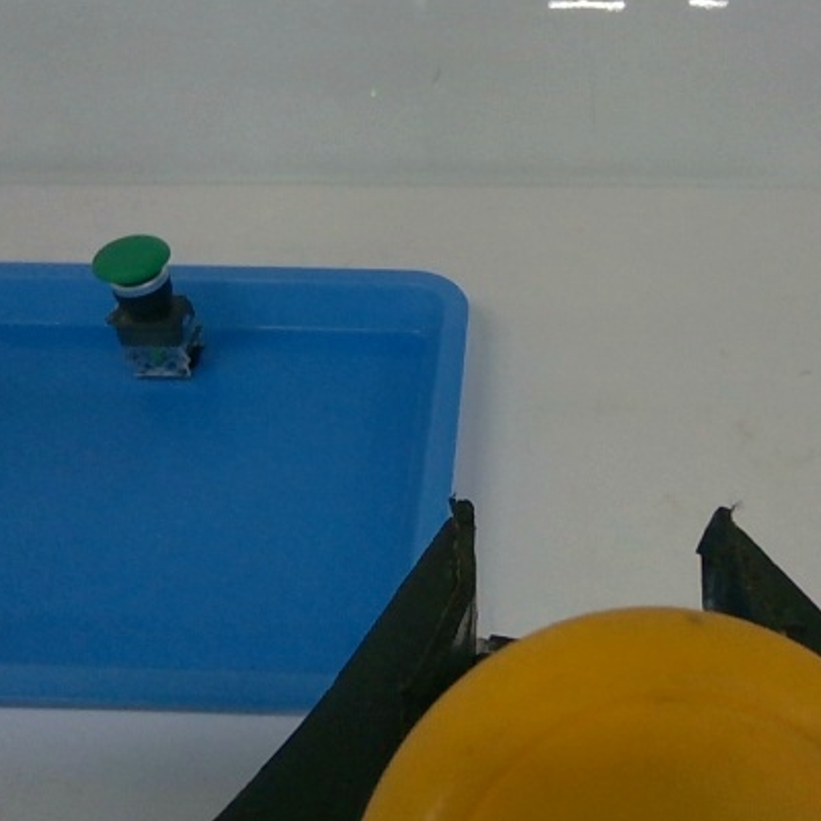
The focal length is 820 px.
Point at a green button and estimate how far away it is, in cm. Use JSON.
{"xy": [132, 259], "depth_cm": 41.1}
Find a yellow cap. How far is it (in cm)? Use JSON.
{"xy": [643, 719], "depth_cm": 6.3}
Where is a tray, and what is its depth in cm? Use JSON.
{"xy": [76, 534], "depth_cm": 38.0}
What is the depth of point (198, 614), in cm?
35.0
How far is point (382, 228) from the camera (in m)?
0.575
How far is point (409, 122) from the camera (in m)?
0.619
